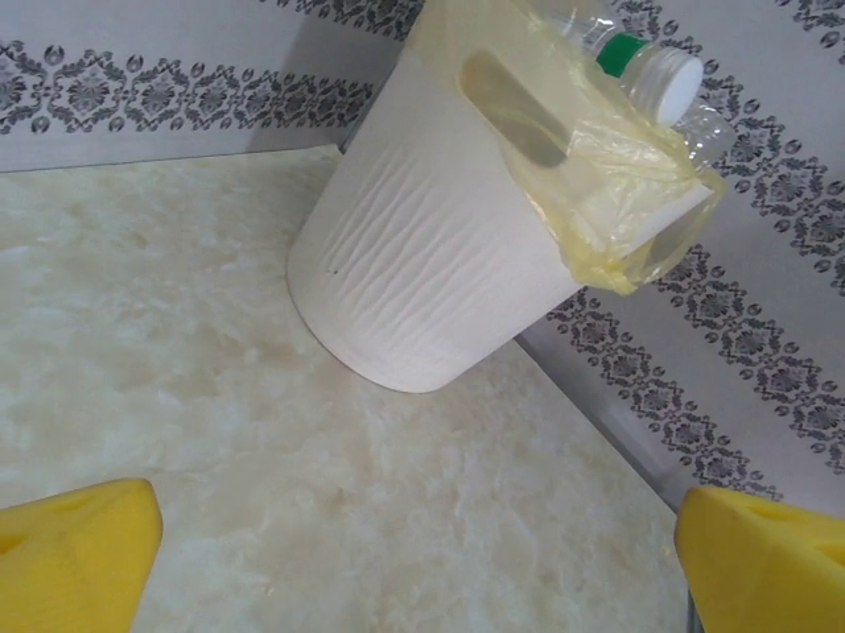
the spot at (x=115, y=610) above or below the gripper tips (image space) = below
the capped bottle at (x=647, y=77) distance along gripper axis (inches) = 9.1
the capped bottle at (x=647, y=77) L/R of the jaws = right
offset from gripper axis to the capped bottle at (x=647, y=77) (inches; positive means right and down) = [4.7, -2.7]
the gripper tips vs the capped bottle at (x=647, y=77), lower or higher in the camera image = lower
